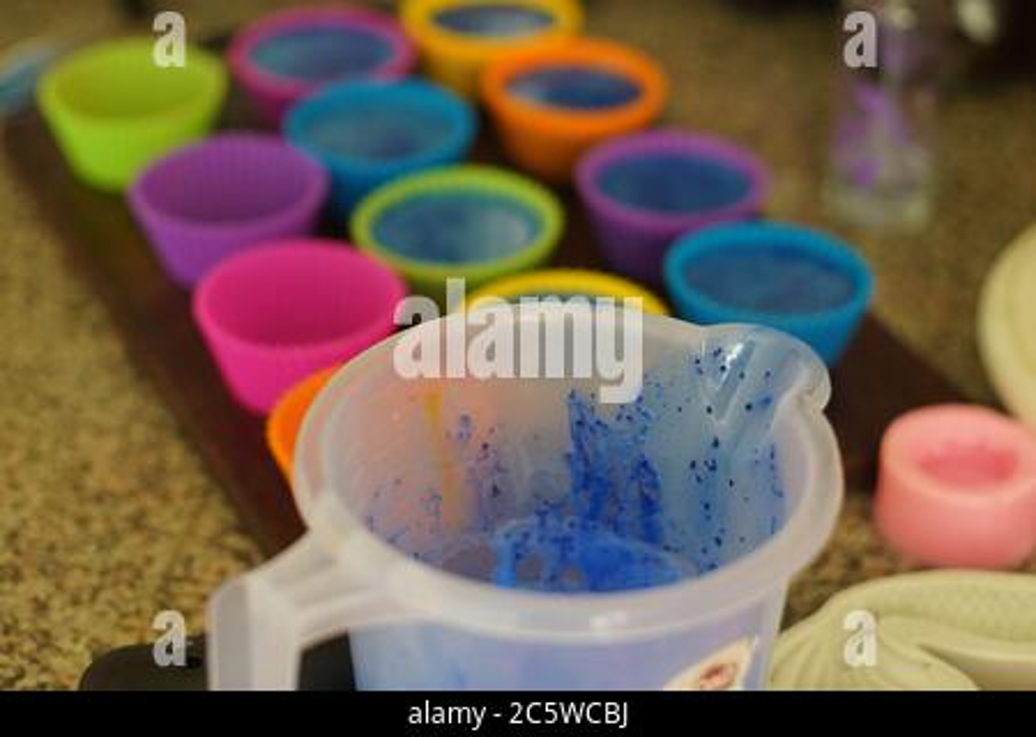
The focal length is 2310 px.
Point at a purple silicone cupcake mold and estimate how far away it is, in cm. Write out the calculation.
Location: (226, 201)
Edge pixels: (141, 224), (323, 171)
Apparent size = √((323 - 141)² + (224 - 171)²) = 190 px
Real size ≈ 6.7 cm
Distance from the camera = focal length × real size / apparent size = 2310 × 6.7 / 190 = 81.5 cm
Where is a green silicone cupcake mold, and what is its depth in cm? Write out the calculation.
Location: (459, 226)
Edge pixels: (353, 231), (560, 222)
Apparent size = √((560 - 353)² + (231 - 222)²) = 207 px
Real size ≈ 7.2 cm
Distance from the camera = focal length × real size / apparent size = 2310 × 7.2 / 207 = 80.3 cm
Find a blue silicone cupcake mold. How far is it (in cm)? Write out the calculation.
Location: (381, 134)
Edge pixels: (293, 143), (475, 123)
Apparent size = √((475 - 293)² + (143 - 123)²) = 183 px
Real size ≈ 6.8 cm
Distance from the camera = focal length × real size / apparent size = 2310 × 6.8 / 183 = 85.8 cm
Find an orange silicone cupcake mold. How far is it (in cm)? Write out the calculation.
Location: (567, 123)
Edge pixels: (496, 123), (666, 79)
Apparent size = √((666 - 496)² + (123 - 79)²) = 176 px
Real size ≈ 6.4 cm
Distance from the camera = focal length × real size / apparent size = 2310 × 6.4 / 176 = 84.0 cm
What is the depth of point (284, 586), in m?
0.527
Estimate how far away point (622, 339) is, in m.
0.580
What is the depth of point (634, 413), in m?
0.589
